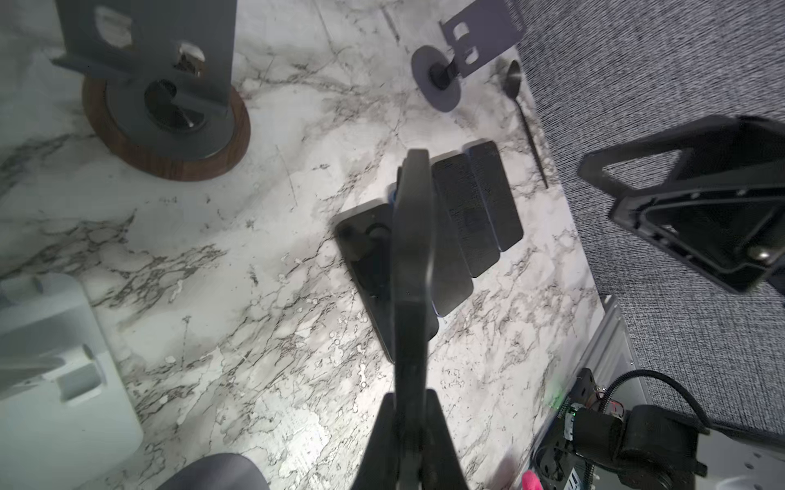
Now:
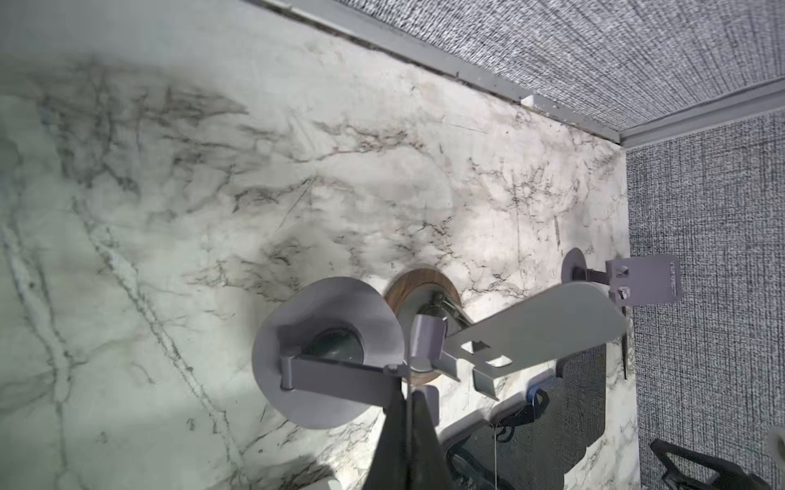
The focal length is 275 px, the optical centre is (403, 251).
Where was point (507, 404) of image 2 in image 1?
[366, 209]
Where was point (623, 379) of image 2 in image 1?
[544, 188]
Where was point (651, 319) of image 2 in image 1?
[566, 127]
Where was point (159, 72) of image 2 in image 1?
out of view
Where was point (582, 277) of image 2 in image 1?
[442, 74]
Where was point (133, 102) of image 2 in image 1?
out of view
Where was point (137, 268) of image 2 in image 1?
out of view
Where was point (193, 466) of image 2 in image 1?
out of view
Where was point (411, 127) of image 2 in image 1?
out of view
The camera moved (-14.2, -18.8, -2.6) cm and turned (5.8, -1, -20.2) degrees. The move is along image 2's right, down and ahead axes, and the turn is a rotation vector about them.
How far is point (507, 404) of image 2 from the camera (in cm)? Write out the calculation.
Match in image 1: (366, 209)
Lens distortion: small, but non-square pixels can throw off triangulation
Estimated depth ≈ 31.7 cm
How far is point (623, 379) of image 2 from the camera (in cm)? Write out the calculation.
Match in image 1: (544, 188)
Lens distortion: small, but non-square pixels can throw off triangulation
Estimated depth ≈ 51.9 cm
